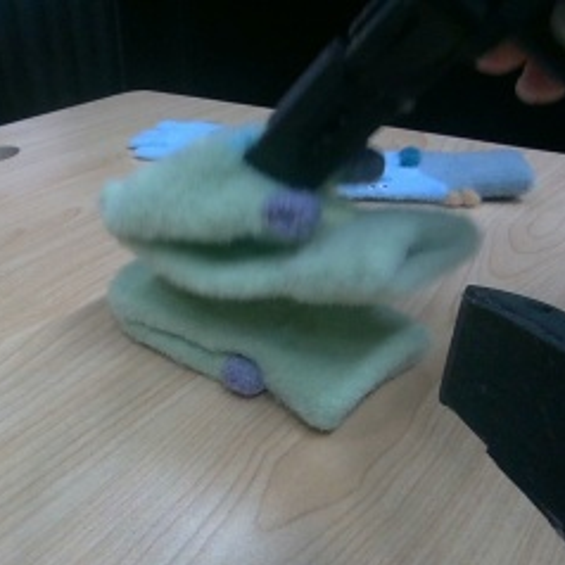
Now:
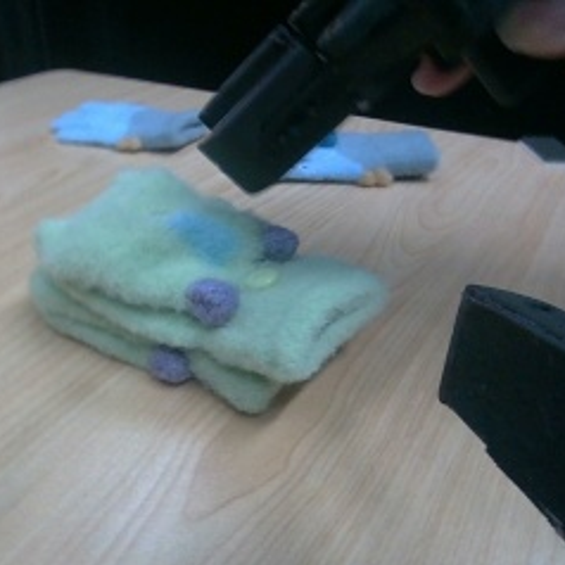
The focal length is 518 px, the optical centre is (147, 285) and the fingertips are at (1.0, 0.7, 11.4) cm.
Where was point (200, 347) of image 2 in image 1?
[275, 361]
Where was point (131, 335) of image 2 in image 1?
[206, 346]
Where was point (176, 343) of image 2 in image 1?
[251, 355]
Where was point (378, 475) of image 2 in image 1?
[460, 504]
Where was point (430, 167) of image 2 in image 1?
[524, 188]
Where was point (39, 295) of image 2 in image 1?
[117, 304]
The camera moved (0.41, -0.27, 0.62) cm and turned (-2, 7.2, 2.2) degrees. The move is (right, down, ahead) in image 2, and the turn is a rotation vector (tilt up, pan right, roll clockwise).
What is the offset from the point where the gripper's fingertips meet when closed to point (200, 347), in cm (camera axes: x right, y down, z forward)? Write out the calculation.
Same point in image 1: (275, 361)
Lens distortion: small
With the camera's turn undone = (275, 361) rotated by (2, -7.2, -2.2) degrees = (210, 337)
Parallax in x = 210 - 200 = 10 px
Pixels from centre = 210 - 147 = 63 px
Depth = (focal length * move right - pixels from centre * move ahead) / parallax = (518 * 0.41 - 63 * 0.62) / 10 = (212.38 - 39.06) / 10 = 173.32 / 10 = 17.3 cm
Right of the camera = (x - centre x) * depth / focal length = (200 - 147) * 17.3 / 518 = 1.8 cm
Down from the camera = (y - centre y) * depth / focal length = (347 - 285) * 17.3 / 518 = 2.1 cm
From the fingertips = (right, down, depth) - fingertips = (1.8, 2.1, 17.3) - (1.0, 0.7, 11.4) = (0.8, 1.4, 5.9) cm
If I closed now, would that point be between the fingertips? no
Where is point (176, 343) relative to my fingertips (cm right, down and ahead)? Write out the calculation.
Same point in image 1: (251, 355)
Lens distortion: small
With the camera's turn undone = (251, 355) rotated by (2, -7.2, -2.2) degrees = (187, 333)
Parallax in x = 187 - 176 = 11 px
Pixels from centre = 187 - 147 = 40 px
Depth = (focal length * move right - pixels from centre * move ahead) / parallax = (518 * 0.41 - 40 * 0.62) / 11 = (212.38 - 24.8) / 11 = 187.58 / 11 = 17.1 cm
Right of the camera = (x - centre x) * depth / focal length = (176 - 147) * 17.1 / 518 = 1.0 cm
Down from the camera = (y - centre y) * depth / focal length = (343 - 285) * 17.1 / 518 = 1.9 cm
From the fingertips = (right, down, depth) - fingertips = (1.0, 1.9, 17.1) - (1.0, 0.7, 11.4) = (0.0, 1.2, 5.7) cm
If I closed now, would that point be between the fingertips? no
